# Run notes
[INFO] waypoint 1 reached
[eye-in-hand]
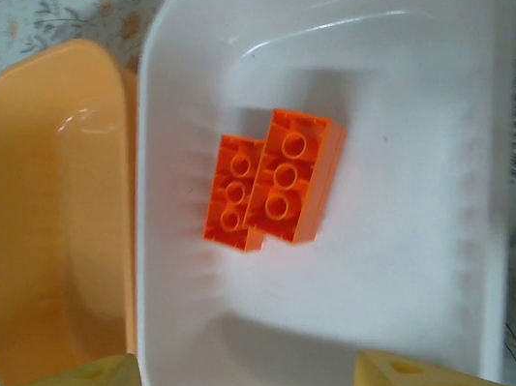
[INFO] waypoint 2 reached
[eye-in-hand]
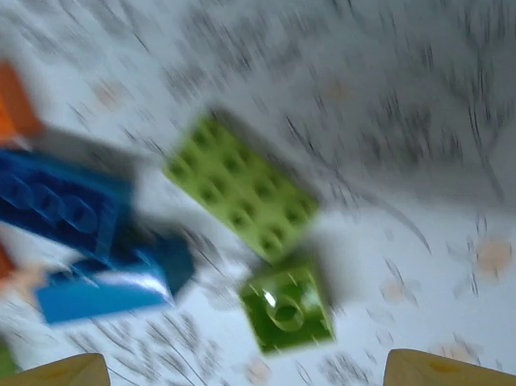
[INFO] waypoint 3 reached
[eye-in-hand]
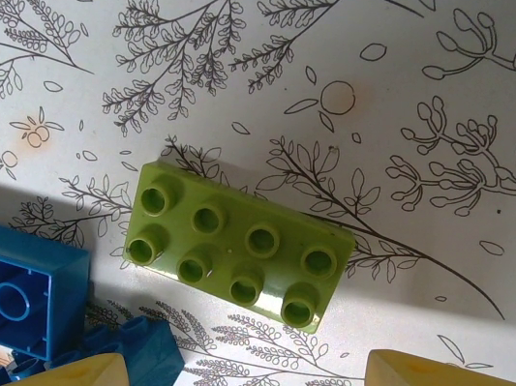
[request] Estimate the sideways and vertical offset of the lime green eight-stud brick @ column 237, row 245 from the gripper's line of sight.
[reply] 0.2 centimeters left and 2.1 centimeters up.
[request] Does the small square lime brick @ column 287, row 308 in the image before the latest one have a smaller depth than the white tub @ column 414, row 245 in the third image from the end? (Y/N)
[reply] Y.
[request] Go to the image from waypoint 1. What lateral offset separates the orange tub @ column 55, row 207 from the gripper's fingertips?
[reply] 16.4 centimeters left.
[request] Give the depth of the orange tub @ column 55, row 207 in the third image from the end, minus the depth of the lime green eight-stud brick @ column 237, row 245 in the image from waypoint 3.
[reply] 22.6 centimeters.
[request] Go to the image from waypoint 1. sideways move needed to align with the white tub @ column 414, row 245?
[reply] 8.8 centimeters right.
